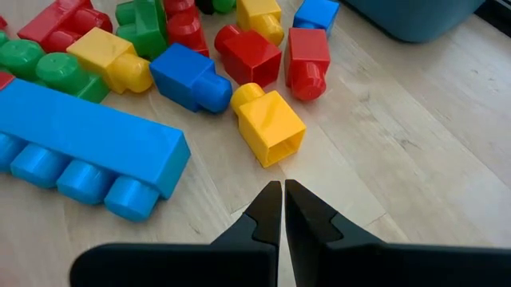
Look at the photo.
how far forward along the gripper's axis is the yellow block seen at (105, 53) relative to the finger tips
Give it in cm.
Roughly 10.9 cm ahead of the tips.

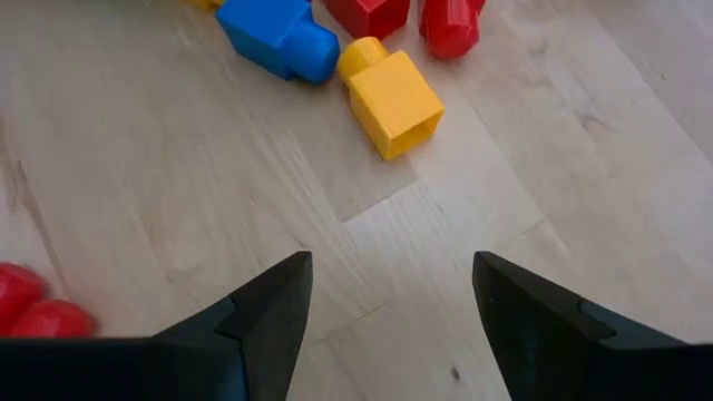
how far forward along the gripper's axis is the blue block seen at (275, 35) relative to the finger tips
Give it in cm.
Roughly 9.9 cm ahead of the tips.

